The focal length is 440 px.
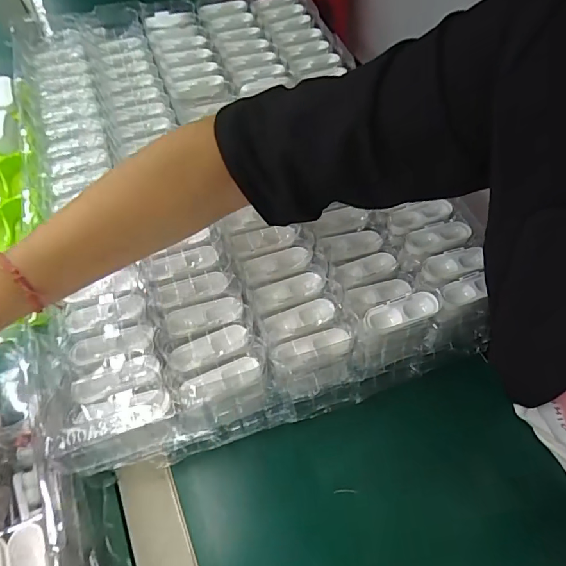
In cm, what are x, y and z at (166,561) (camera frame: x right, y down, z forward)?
(-8.8, 21.3, 33.4)

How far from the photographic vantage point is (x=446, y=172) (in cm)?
28.1

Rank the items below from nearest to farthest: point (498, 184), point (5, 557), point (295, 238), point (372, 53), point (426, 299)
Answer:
point (498, 184)
point (5, 557)
point (426, 299)
point (295, 238)
point (372, 53)

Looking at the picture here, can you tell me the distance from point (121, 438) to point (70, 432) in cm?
3.1

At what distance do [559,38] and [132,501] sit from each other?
0.402 meters

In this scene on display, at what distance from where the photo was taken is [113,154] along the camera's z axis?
0.488 metres

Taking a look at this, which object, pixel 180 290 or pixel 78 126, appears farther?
pixel 78 126

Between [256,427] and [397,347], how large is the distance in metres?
0.134

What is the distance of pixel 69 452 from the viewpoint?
0.284 meters

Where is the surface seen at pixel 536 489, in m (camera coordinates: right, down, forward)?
(0.223, 0.182, 0.365)

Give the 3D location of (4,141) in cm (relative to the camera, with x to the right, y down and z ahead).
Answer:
(-33.1, -16.7, 56.4)

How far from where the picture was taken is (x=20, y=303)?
11.45 inches

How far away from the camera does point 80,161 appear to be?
50.8 cm

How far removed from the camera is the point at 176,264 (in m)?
0.410

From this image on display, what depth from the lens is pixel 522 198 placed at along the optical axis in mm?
236

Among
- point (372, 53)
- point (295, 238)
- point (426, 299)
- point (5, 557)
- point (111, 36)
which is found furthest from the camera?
point (372, 53)

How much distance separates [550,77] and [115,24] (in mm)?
624

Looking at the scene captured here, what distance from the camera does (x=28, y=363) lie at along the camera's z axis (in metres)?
0.352

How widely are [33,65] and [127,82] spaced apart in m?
0.114

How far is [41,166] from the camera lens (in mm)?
492

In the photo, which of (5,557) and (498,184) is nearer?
(498,184)

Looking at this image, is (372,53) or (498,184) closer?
(498,184)

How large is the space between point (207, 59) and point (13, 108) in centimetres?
24.9
